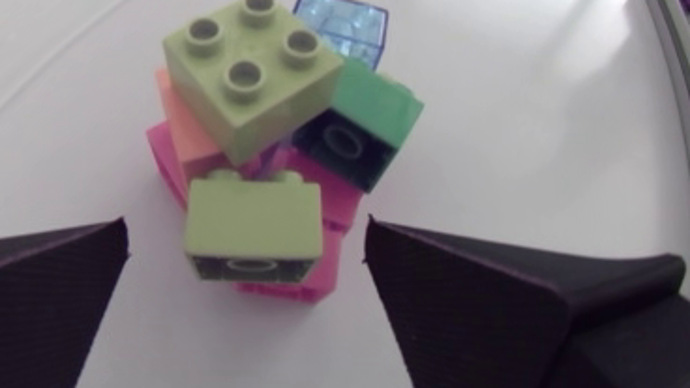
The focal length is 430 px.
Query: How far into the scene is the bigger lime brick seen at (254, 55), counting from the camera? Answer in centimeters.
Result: Maybe 8.9 cm.
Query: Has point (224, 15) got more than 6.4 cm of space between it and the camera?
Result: Yes.
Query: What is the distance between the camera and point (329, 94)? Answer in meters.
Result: Roughly 0.103 m.
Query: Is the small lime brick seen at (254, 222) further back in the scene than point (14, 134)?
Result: No.
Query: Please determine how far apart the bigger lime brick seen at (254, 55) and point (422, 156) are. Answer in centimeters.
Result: Approximately 11.5 cm.
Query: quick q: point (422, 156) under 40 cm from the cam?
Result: Yes.
